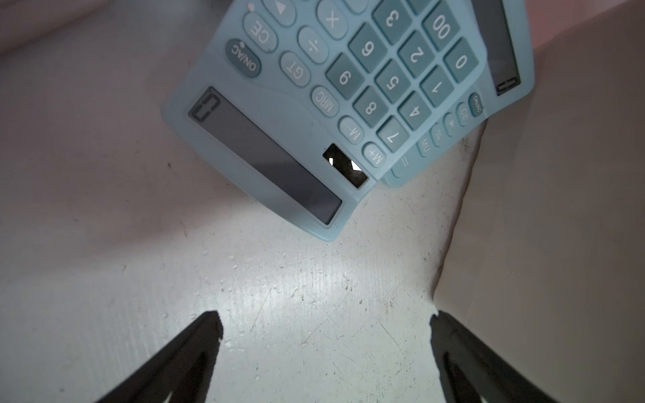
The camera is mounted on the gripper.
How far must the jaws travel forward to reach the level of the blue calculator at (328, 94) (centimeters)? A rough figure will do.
6cm
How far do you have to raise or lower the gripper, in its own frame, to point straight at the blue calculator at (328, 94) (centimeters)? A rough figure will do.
Up 8cm
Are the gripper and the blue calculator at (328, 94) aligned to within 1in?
No
